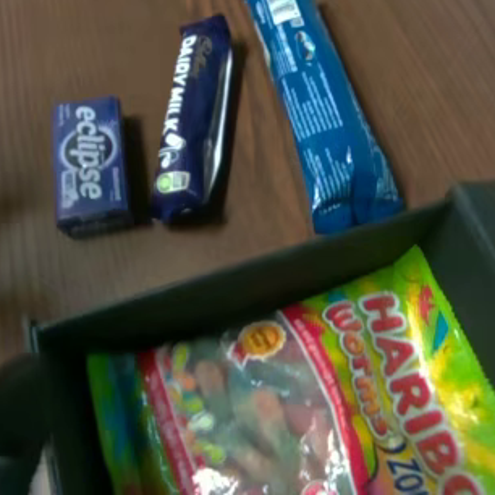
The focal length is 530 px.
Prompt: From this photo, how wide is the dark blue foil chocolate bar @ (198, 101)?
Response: ~3.6 cm

